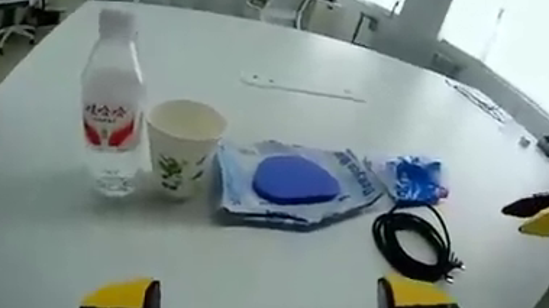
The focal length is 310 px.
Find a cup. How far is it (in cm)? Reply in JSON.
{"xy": [178, 151], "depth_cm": 25.5}
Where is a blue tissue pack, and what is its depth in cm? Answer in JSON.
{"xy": [297, 198], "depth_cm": 33.4}
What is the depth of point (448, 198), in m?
0.45
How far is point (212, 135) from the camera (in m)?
0.29
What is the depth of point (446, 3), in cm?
247.1
